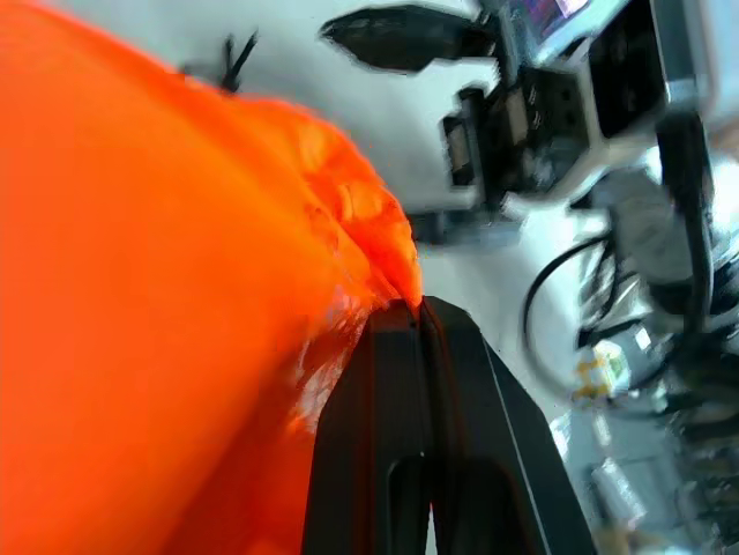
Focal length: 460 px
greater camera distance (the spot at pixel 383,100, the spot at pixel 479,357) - the spot at pixel 383,100
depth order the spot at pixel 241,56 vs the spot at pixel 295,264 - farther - the spot at pixel 241,56
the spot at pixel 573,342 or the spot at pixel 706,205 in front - the spot at pixel 706,205
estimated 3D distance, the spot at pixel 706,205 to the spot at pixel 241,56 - 18.5 cm
